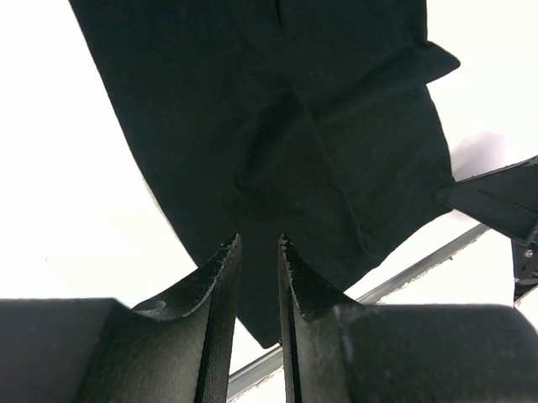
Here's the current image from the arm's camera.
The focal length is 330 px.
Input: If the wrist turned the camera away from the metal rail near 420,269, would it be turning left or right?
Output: Left
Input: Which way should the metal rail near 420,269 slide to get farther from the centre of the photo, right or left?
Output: Right
